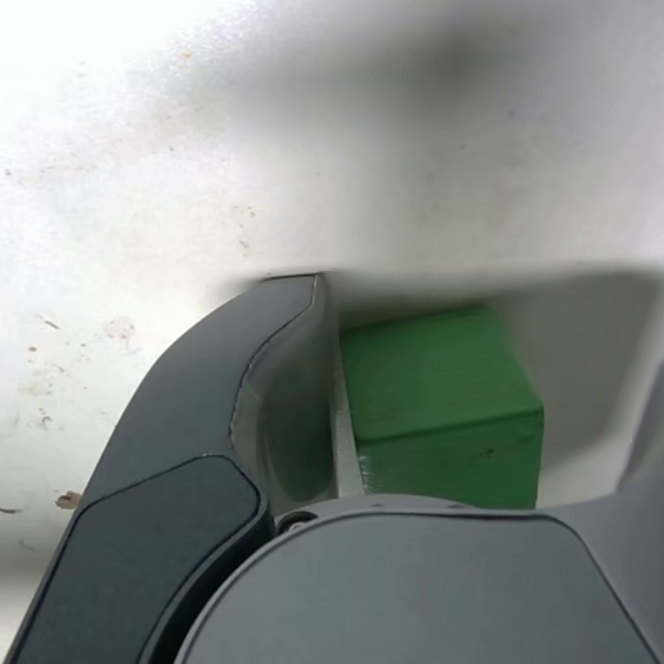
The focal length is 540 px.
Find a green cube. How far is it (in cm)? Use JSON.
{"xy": [439, 401], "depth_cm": 12.0}
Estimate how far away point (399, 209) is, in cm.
12.6
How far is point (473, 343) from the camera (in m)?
0.131
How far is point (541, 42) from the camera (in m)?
0.106
